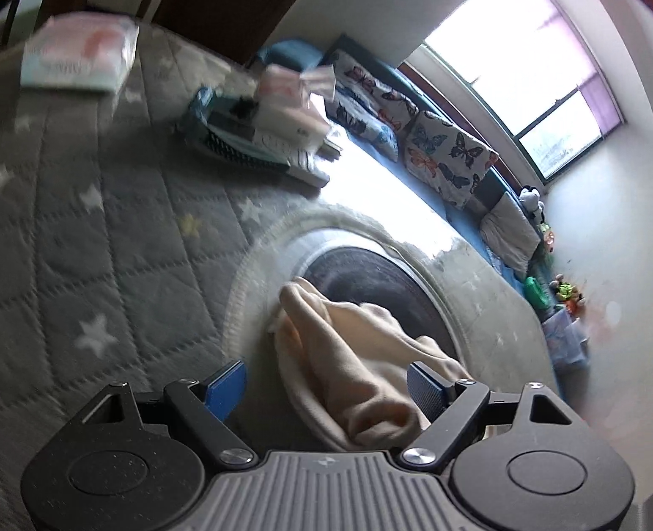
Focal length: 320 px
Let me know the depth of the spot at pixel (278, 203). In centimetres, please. 28.6 cm
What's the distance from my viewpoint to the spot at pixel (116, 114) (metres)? 0.216 m
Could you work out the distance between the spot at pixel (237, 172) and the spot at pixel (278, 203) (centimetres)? 4.9 cm
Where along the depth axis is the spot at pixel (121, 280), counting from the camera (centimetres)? 15.7 cm
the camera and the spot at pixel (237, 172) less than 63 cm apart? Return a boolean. true
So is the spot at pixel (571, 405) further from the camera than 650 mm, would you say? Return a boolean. true
